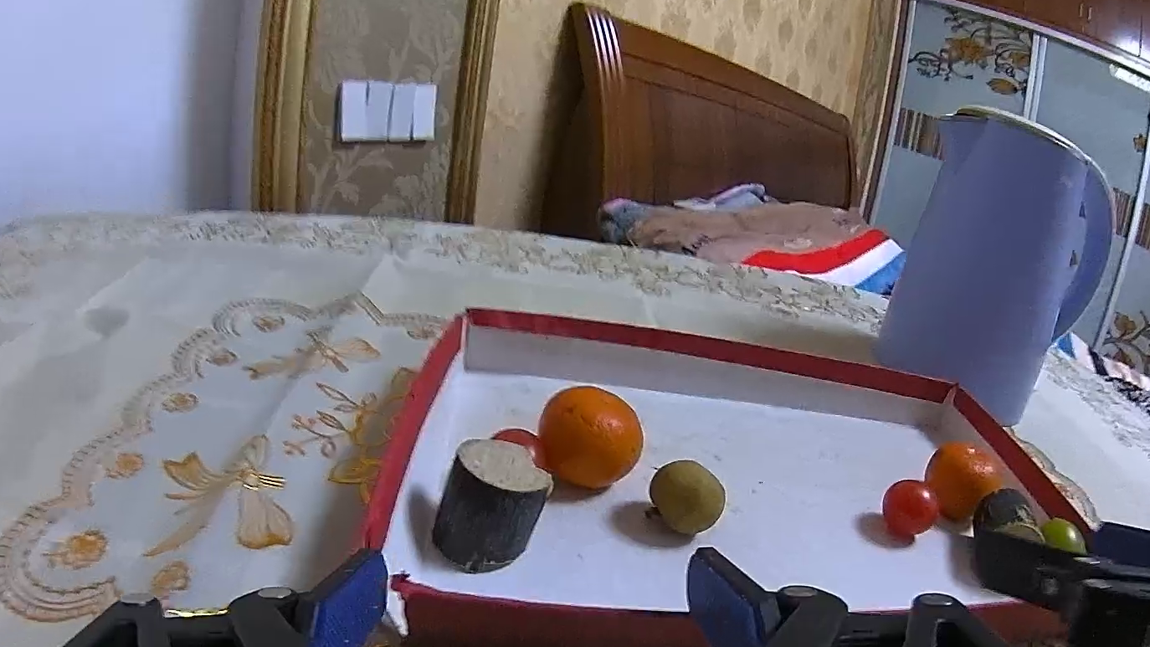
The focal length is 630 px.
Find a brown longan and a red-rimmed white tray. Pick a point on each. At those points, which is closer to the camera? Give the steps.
Brown longan: at (685, 497), depth ~ 23.0 cm
Red-rimmed white tray: at (679, 342), depth ~ 33.4 cm
Compare the depths: 23.0 < 33.4
Closer to the camera: brown longan
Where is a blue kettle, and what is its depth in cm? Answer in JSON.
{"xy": [988, 271], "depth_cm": 36.7}
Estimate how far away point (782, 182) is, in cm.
182.3
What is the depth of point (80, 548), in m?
0.180
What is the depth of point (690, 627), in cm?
16.4
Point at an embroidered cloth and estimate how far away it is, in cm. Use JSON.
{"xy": [168, 439], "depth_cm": 24.5}
